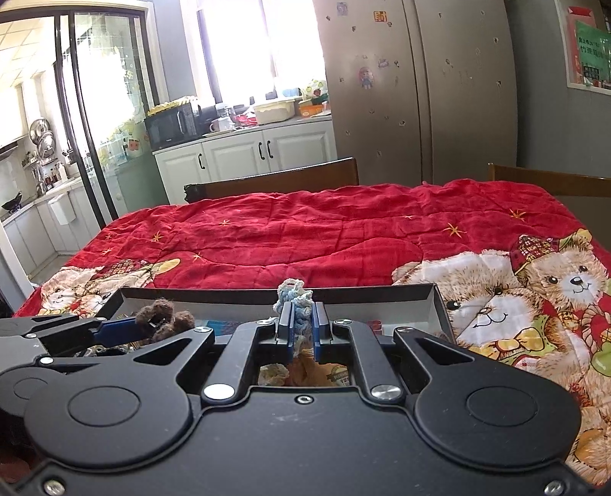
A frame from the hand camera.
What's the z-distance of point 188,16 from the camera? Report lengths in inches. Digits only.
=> 64.4
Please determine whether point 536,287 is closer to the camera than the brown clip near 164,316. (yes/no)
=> no
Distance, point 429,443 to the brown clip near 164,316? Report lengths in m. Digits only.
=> 0.189
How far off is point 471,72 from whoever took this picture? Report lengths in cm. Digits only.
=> 93.9
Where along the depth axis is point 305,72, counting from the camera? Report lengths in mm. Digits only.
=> 1813
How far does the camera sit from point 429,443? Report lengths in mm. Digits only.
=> 38
